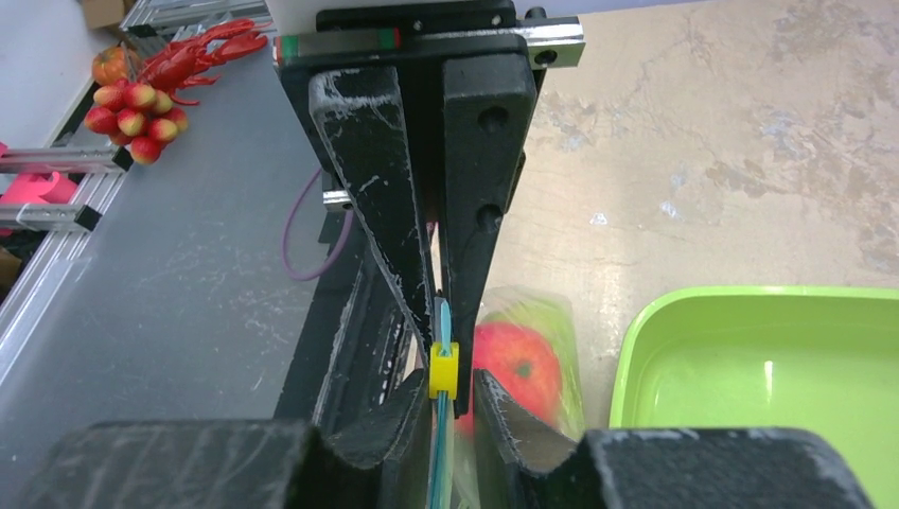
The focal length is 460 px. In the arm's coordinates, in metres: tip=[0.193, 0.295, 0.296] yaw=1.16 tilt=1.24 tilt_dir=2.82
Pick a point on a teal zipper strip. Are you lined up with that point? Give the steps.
Teal zipper strip: at (443, 319)
Going straight down, the gripper lands at: (450, 373)
Error right in the image ≈ 0.000 m
Error up in the image ≈ 0.014 m
Image right, in the arm's axes = (cos(yaw), sin(yaw)) = (cos(1.16), sin(1.16)) = (0.399, 0.917)
Image up, in the arm's axes = (-sin(yaw), cos(yaw)) = (-0.917, 0.399)
Move = error right × image right + error up × image up = 0.000 × (0.399, 0.917) + 0.014 × (-0.917, 0.399) = (-0.013, 0.006) m
Target = tip + move = (0.193, 0.295) + (-0.013, 0.006) = (0.180, 0.301) m
Length of the move = √((-0.013)² + 0.006²) = 0.014 m
Lined up (within 0.02 m)? 0.014 < 0.02, so yes
